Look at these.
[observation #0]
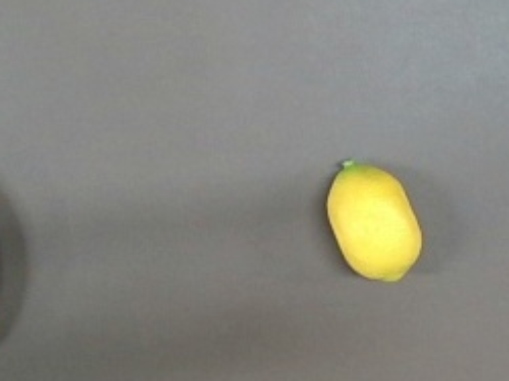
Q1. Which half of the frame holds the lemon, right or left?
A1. right

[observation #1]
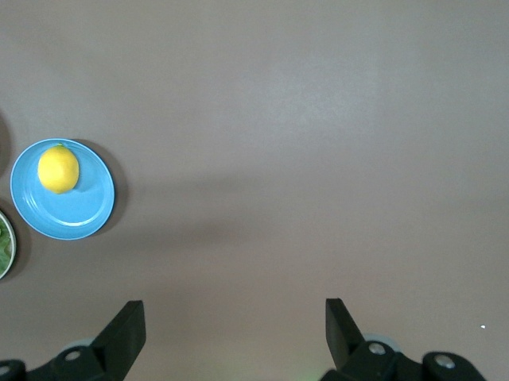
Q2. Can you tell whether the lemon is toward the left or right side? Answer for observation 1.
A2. left

